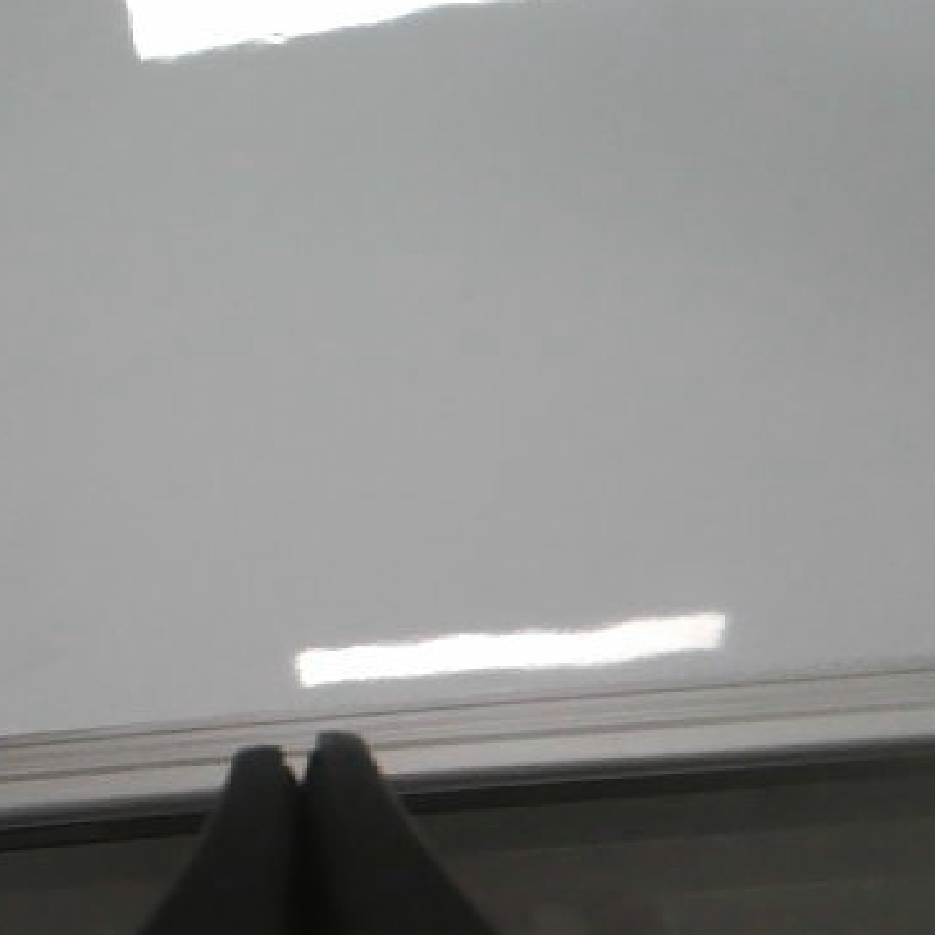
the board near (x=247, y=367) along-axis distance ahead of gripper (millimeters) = 203
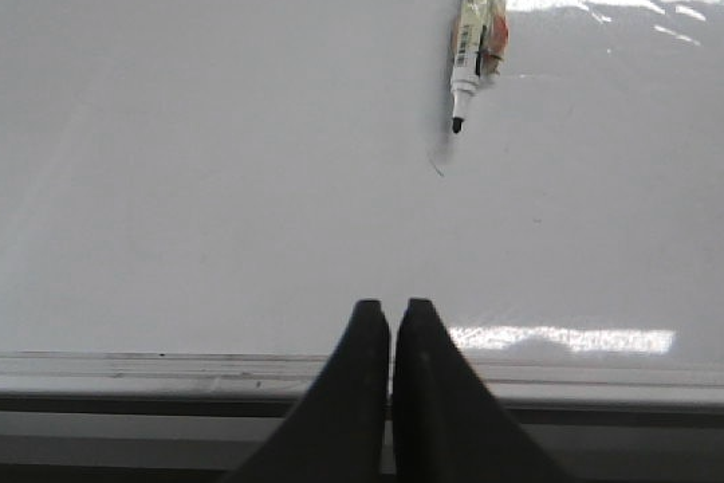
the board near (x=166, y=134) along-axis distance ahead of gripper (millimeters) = 238
